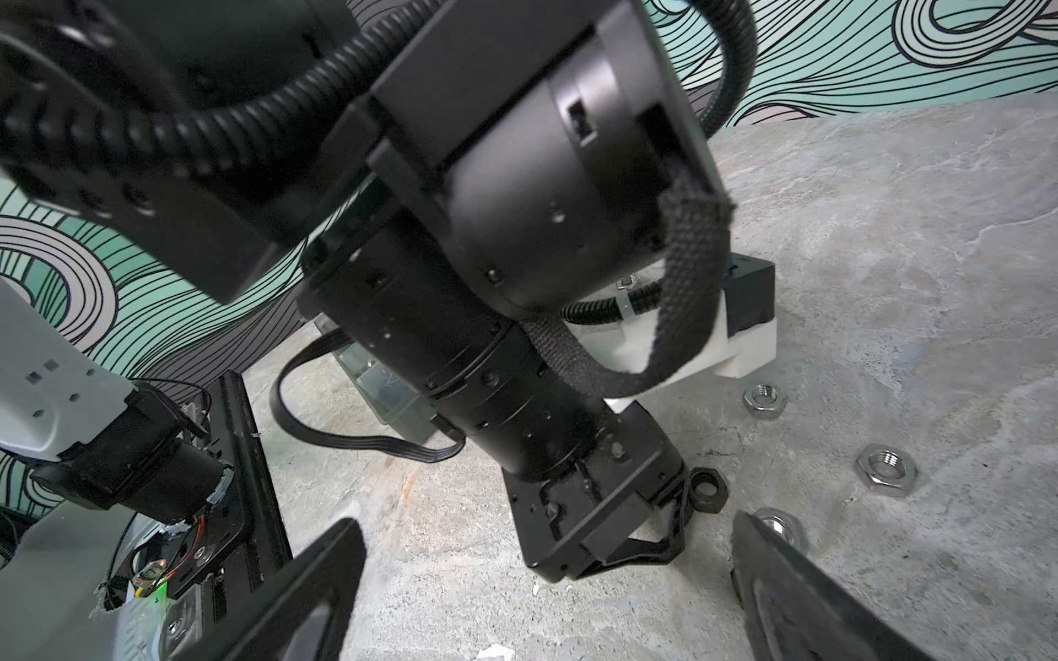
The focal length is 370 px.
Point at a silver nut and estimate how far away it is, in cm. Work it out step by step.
Location: (887, 469)
Endpoints: (880, 493), (891, 447)
Span in the image = √((891 - 880)² + (493 - 447)²) = 47 px
Real span ≈ 2.4 cm
Distance from the camera = focal length × real span / span in the image = 370 × 2.4 / 47 = 18.9 cm
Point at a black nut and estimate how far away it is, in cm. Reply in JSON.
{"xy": [707, 501], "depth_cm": 20.9}
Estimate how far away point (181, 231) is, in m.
0.085
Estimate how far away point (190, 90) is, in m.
0.072
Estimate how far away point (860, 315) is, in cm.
26.2
